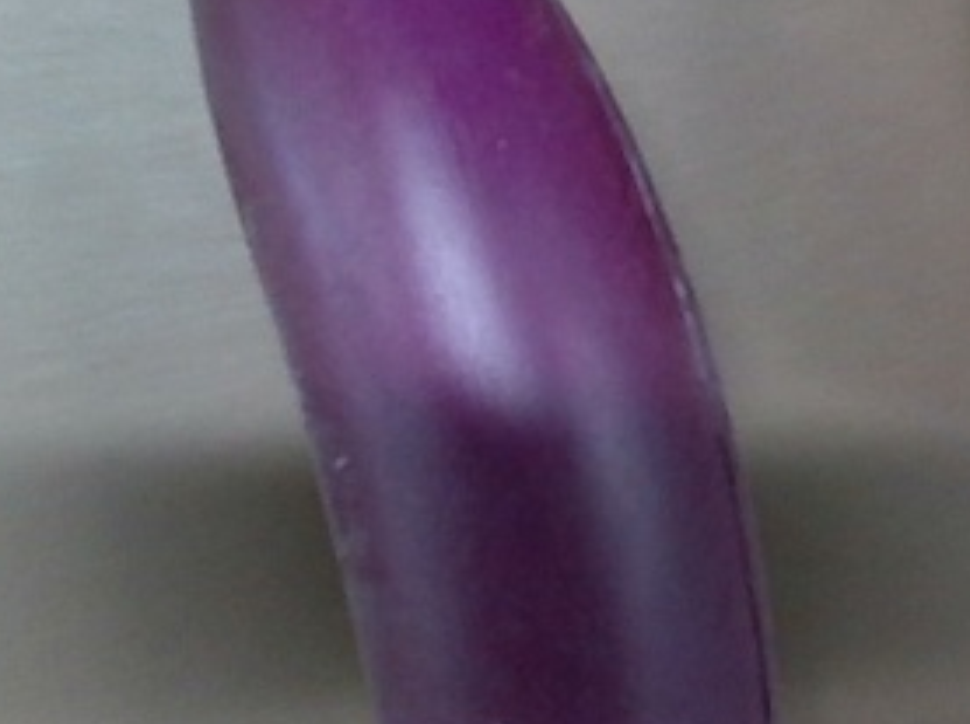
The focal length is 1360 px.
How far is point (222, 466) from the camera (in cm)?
15.4
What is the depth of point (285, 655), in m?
0.157
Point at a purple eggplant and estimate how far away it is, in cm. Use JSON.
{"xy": [456, 236], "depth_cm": 10.5}
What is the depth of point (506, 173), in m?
0.107
